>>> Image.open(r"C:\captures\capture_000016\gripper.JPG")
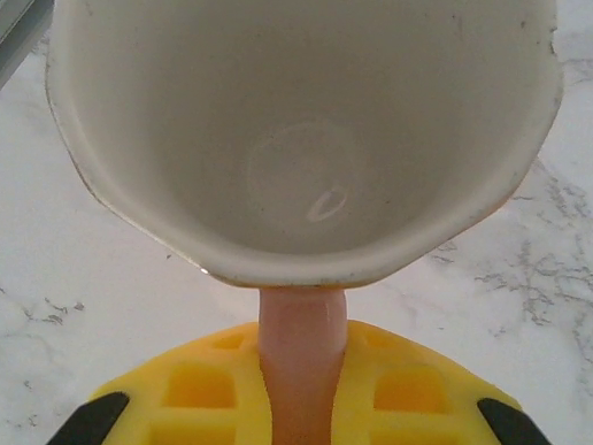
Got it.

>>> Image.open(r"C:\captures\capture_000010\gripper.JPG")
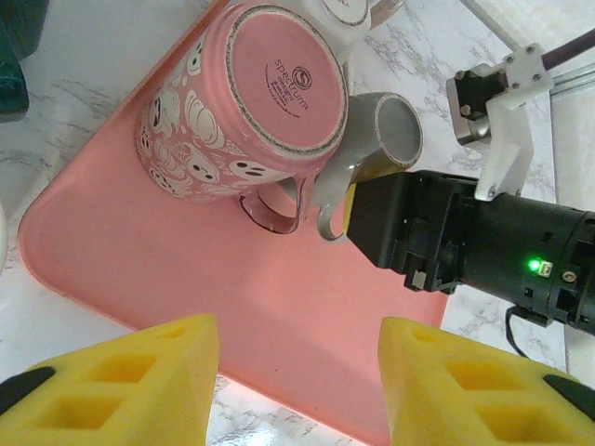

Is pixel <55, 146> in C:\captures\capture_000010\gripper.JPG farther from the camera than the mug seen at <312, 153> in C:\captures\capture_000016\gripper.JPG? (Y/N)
Y
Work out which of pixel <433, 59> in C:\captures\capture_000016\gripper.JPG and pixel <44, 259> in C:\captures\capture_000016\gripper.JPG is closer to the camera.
pixel <433, 59> in C:\captures\capture_000016\gripper.JPG
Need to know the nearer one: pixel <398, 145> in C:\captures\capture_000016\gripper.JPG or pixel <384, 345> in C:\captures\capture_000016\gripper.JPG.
pixel <384, 345> in C:\captures\capture_000016\gripper.JPG
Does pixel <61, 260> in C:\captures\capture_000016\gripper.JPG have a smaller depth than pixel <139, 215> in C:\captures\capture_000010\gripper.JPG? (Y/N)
Y
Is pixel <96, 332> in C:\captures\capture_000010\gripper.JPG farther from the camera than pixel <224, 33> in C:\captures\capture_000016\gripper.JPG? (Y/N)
Y
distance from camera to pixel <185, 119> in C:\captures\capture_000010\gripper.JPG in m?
0.18 meters
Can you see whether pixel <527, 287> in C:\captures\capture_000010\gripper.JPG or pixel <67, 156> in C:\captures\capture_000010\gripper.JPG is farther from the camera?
pixel <67, 156> in C:\captures\capture_000010\gripper.JPG
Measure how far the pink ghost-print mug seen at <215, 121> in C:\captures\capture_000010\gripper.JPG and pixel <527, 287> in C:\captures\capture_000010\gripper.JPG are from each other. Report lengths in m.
0.17 meters
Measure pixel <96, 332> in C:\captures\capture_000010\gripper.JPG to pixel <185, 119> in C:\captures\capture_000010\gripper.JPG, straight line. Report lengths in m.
0.14 meters
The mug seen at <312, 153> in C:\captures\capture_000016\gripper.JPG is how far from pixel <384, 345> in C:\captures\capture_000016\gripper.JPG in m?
0.07 meters
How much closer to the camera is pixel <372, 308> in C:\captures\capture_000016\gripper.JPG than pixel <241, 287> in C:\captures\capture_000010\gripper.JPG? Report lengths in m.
0.09 meters
